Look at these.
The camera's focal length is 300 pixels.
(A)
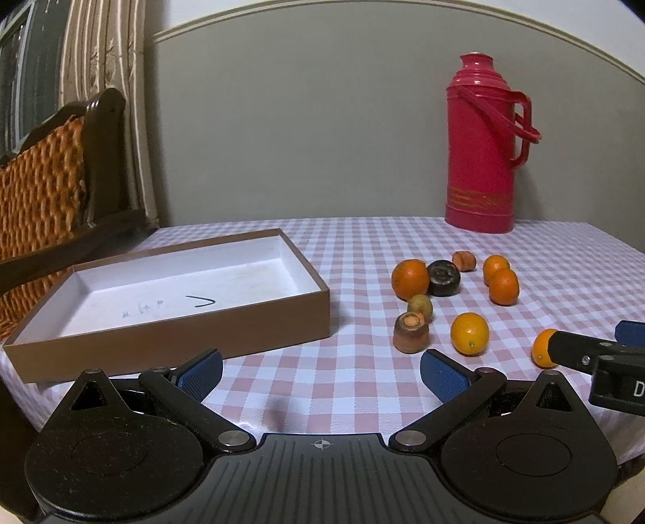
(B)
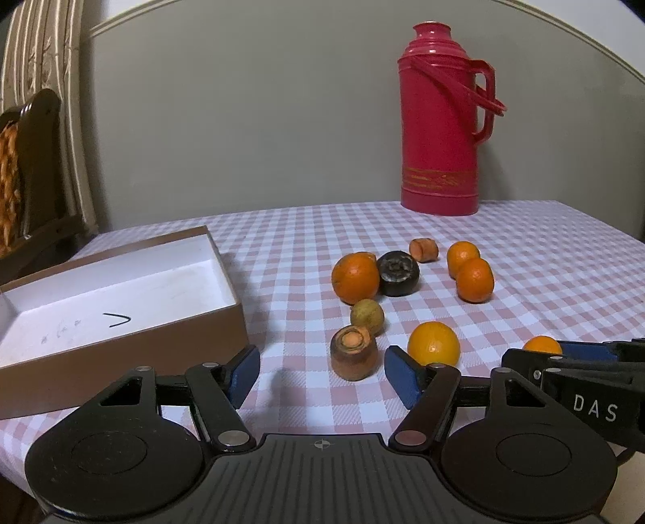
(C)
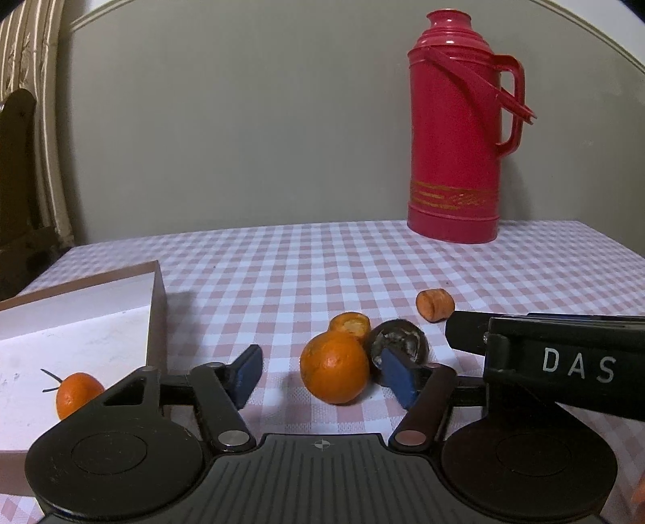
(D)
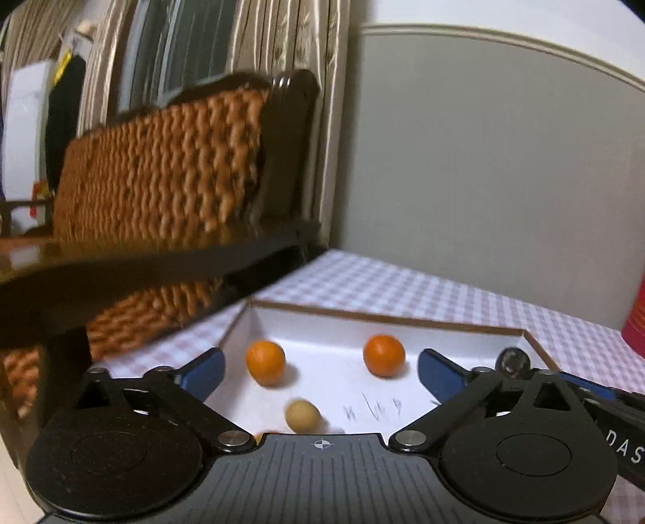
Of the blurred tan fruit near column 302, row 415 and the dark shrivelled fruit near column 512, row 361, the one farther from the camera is the dark shrivelled fruit.
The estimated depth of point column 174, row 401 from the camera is 7.3 cm.
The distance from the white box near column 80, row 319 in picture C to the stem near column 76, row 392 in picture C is 16.0 cm.
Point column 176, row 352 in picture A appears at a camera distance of 21.3 cm.
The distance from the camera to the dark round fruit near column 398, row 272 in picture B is 25.1 cm.
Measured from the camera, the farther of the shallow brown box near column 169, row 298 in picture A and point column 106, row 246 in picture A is point column 106, row 246 in picture A.
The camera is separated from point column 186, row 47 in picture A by 52.5 cm.
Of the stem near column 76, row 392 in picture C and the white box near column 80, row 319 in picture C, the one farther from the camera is the white box.
